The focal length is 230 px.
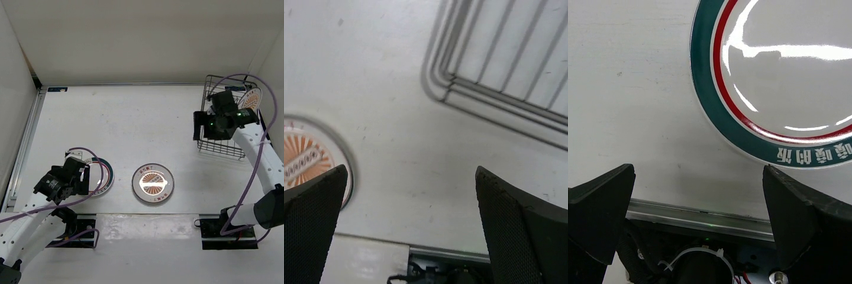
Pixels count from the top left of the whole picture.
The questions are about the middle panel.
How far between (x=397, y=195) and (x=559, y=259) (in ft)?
1.046

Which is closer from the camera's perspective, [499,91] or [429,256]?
[499,91]

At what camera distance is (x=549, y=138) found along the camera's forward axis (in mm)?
314

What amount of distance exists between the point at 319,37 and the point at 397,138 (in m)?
0.164

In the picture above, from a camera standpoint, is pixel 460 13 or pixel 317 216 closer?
pixel 317 216

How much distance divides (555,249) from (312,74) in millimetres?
330

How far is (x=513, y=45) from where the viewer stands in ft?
0.909

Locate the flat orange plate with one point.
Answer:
(289, 156)

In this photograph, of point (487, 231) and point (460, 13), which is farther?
point (460, 13)

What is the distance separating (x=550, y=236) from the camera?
64 mm

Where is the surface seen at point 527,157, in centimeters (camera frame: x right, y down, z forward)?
(14.2, 2.2, 32.6)

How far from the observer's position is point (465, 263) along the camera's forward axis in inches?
15.53

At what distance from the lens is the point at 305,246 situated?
0.094 meters

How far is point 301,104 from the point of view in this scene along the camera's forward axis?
0.322 metres

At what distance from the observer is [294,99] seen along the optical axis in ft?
1.052

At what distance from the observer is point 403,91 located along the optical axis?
12.06 inches

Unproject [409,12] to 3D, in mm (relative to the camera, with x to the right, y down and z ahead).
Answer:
(-19, -153, 272)

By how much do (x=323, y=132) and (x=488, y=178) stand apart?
0.283m
